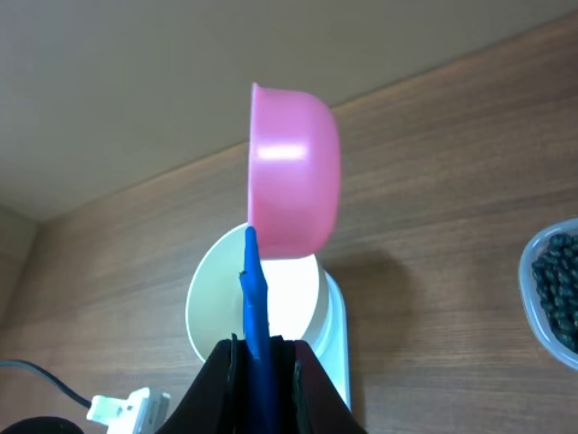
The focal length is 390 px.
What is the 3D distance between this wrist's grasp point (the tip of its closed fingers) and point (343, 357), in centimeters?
34.1

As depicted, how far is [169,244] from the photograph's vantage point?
67.1 cm

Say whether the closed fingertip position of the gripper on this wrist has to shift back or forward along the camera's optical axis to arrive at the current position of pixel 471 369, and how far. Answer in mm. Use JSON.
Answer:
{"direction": "forward", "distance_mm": 274}

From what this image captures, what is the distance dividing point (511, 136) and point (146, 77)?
19.28 inches

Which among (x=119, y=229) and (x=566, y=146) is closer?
(x=566, y=146)

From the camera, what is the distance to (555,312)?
0.972 ft

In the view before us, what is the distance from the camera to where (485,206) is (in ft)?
1.402

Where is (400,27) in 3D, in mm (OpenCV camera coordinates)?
(139, -237, 494)

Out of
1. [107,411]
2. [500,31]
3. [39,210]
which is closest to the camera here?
[107,411]

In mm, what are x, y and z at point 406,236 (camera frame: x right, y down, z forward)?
(134, 23, 457)

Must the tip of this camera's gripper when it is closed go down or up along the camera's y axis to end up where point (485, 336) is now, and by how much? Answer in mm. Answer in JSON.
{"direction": "down", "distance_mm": 77}

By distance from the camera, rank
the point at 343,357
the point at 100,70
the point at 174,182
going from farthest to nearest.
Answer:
the point at 174,182
the point at 100,70
the point at 343,357

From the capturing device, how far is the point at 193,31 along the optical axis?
50.1 cm

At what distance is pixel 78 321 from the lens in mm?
711

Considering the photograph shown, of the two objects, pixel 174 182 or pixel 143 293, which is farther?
pixel 174 182

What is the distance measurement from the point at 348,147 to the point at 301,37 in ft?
0.523

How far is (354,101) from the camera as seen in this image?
0.593 metres

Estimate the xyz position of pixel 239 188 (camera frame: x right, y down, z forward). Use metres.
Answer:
(-0.083, -0.047, 0.641)

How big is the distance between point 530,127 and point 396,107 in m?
0.165

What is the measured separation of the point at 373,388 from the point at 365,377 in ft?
0.044

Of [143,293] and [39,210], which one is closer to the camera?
[143,293]

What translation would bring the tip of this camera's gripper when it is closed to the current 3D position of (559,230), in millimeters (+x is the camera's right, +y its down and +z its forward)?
(217, -24, 221)

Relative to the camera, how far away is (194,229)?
0.654 metres

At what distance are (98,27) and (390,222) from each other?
0.452m

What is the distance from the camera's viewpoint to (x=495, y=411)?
346 millimetres

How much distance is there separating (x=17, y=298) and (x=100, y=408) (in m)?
0.711

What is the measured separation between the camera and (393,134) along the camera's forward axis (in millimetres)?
531
